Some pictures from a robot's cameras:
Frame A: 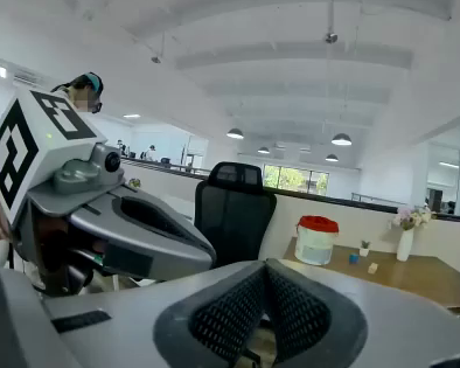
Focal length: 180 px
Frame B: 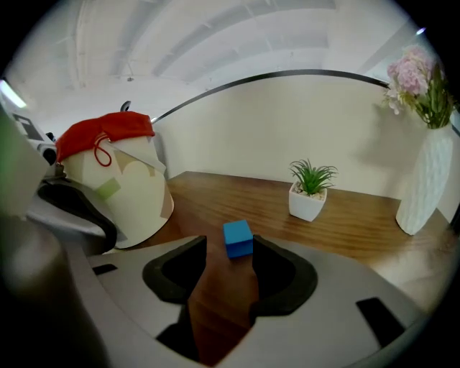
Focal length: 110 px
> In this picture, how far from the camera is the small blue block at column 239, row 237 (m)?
0.12 meters.
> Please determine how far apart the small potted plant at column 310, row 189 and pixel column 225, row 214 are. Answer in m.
0.14 meters.
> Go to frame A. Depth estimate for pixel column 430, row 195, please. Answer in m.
1.51 meters.
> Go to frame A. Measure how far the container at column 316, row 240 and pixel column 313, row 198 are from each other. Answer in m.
0.41 meters.
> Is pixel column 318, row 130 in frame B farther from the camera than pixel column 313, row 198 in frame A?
Nope.
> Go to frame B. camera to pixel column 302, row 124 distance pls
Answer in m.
0.19 meters.
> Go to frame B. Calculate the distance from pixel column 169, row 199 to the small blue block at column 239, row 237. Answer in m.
0.17 meters.
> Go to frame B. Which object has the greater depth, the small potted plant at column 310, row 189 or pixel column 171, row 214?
Pixel column 171, row 214.
